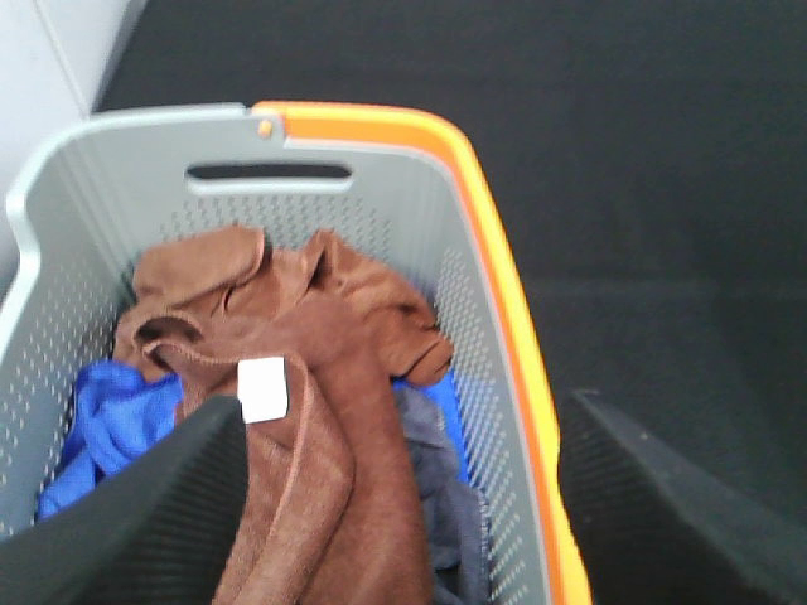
For the darker grey fabric located at (448, 517) and the blue cloth located at (115, 422), the object closer to the fingertips of the gripper is the darker grey fabric.
To sit at the horizontal centre of the frame, the white label should move right.
For the white label versus the darker grey fabric located at (448, 517) in the camera frame, the vertical direction is up.
